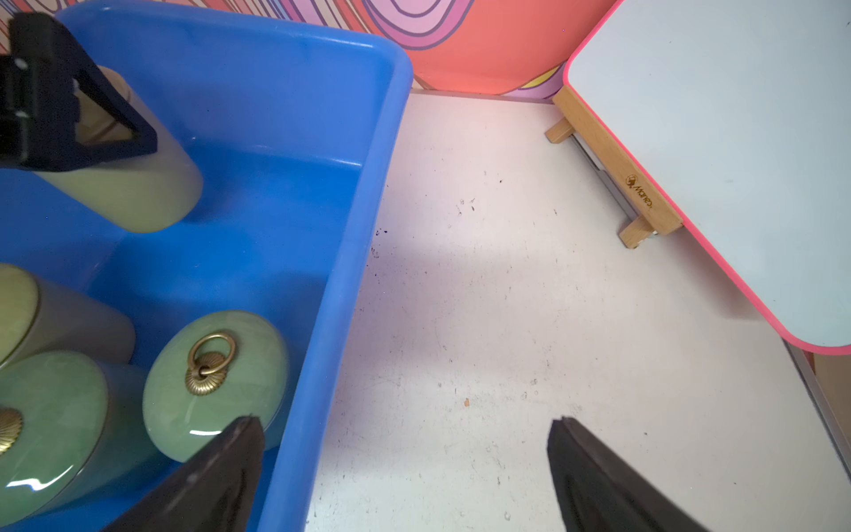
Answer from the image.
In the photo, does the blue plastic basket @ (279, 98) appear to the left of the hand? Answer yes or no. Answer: Yes.
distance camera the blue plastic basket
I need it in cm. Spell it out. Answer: Thirty-one centimetres.
